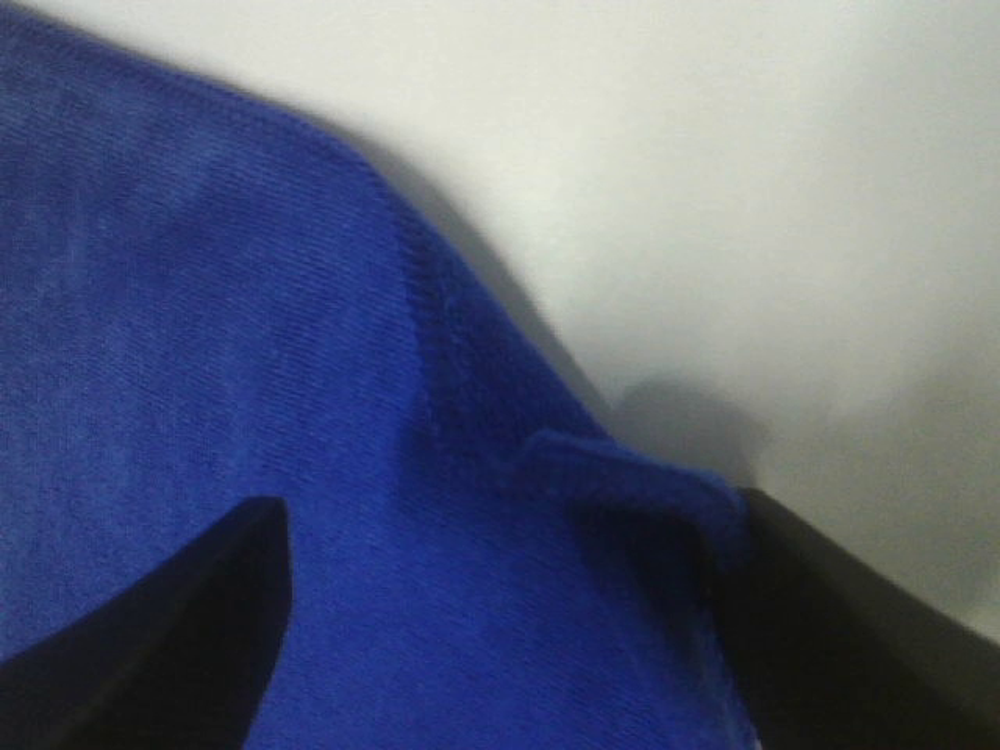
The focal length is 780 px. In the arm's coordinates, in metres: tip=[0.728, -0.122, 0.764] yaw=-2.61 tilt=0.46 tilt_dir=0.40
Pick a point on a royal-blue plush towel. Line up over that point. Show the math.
Royal-blue plush towel: at (238, 321)
Spot straight below the gripper: (519, 530)
Error right in the picture ≈ -0.055 m
Error up in the picture ≈ 0.028 m
Picture right, in the arm's axes = (cos(yaw), sin(yaw)) = (cos(-2.61), sin(-2.61)) = (-0.862, -0.507)
Picture up, in the arm's axes = (-sin(yaw), cos(yaw)) = (0.507, -0.862)
Move = error right * picture right + error up * picture up = -0.055 * (-0.862, -0.507) + 0.028 * (0.507, -0.862) = (0.062, 0.004) m
New position = tip + move = (0.728, -0.122) + (0.062, 0.004) = (0.790, -0.118) m
Length of the move = sqrt(0.062^2 + 0.004^2) = 0.062 m
Lined up already (within 0.02 m)? 0.062 >= 0.02, so no
